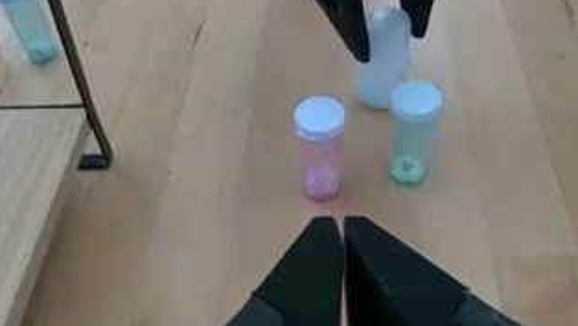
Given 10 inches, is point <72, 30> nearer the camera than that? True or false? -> False
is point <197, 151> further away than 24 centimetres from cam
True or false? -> True
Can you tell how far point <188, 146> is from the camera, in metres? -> 0.392
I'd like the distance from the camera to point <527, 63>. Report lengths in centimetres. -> 42.6
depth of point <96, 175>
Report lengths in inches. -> 15.0
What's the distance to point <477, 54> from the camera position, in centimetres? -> 43.6
